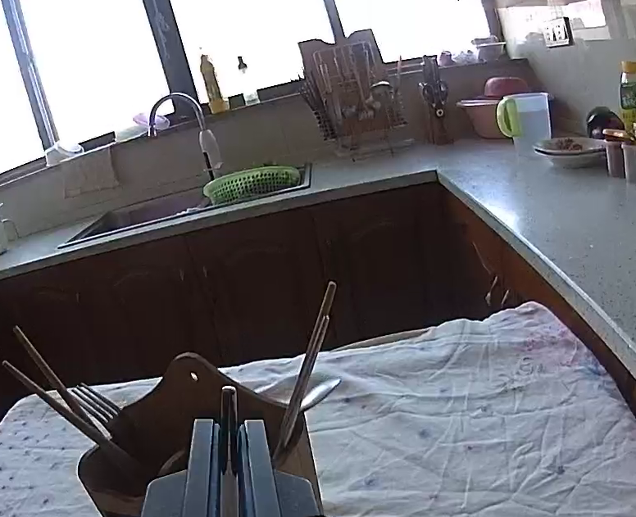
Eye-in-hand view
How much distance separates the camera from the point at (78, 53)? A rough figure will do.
186 centimetres
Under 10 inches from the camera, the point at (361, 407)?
nope
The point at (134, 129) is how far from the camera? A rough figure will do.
182 centimetres
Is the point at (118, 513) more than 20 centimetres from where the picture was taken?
yep
